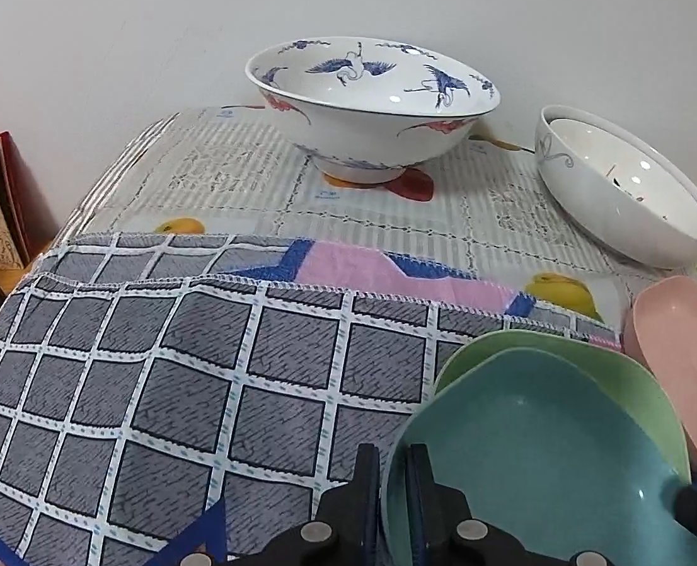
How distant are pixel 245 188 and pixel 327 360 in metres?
0.157

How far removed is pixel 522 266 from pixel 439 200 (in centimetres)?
8.0

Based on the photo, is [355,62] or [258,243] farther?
[355,62]

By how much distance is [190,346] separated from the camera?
0.539 ft

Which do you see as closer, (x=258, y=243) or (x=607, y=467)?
(x=607, y=467)

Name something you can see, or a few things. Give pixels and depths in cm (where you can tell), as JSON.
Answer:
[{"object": "teal plate", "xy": [541, 469], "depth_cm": 12.5}, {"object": "grey checked cloth", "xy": [144, 392], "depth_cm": 14.2}, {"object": "light green plate", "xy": [623, 373], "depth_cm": 15.3}, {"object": "blue-and-white crane bowl", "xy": [371, 102]}]

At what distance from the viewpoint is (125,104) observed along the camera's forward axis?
14.51 inches

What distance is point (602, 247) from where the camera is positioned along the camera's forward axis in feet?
0.898

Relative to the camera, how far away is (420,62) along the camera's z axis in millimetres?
307

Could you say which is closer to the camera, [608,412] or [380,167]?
[608,412]

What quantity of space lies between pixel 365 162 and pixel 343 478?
18.6cm

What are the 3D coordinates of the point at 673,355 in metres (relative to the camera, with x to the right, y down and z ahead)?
(0.221, 0.038, 0.193)

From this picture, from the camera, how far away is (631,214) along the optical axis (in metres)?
0.211

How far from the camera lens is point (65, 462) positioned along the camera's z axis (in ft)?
0.401

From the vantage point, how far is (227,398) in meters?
0.156

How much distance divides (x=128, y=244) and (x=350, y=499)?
8.47 inches

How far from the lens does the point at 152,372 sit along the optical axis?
15.0 centimetres

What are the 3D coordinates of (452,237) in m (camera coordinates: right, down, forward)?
(0.068, -0.032, 0.251)
